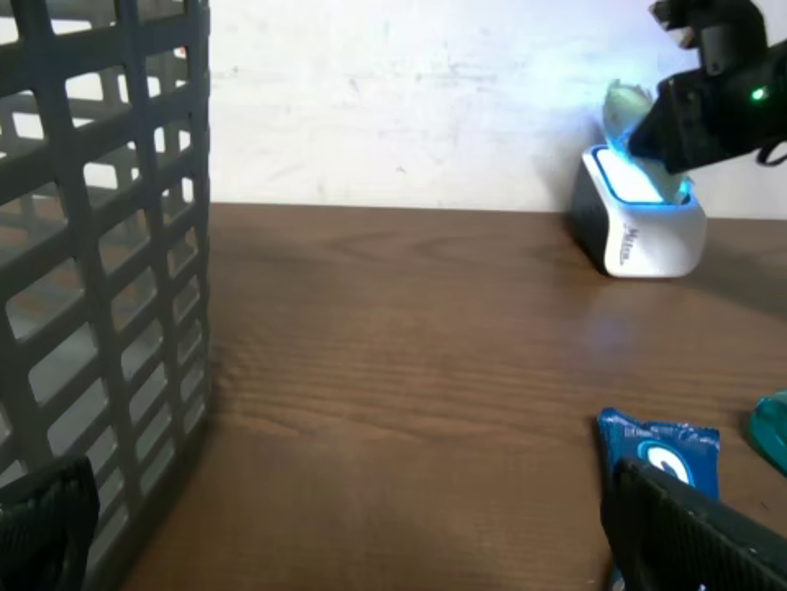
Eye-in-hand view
- the blue Oreo pack approach depth from the fingertips: 15.0cm
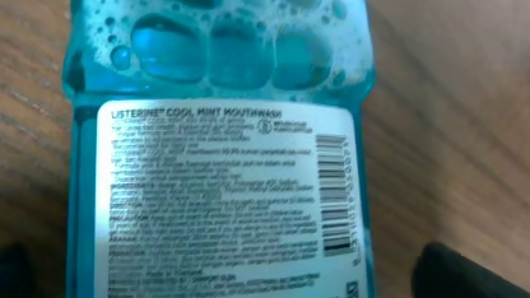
- the blue mouthwash bottle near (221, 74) approach depth from the fingertips: 0.5cm
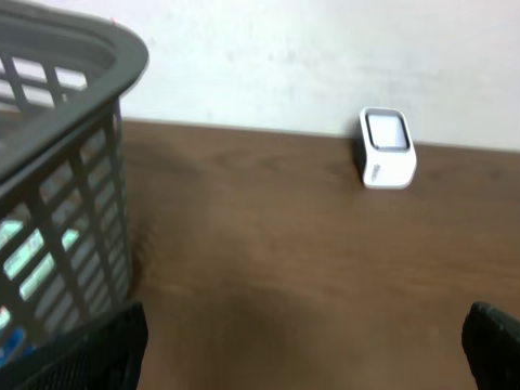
- the basket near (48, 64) approach depth from the fingertips: 21.3cm
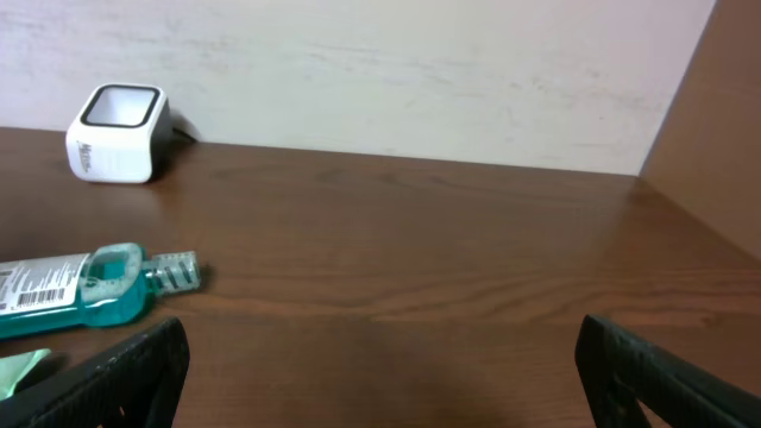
- the pale green soft packet approach depth from the fingertips: 9.4cm
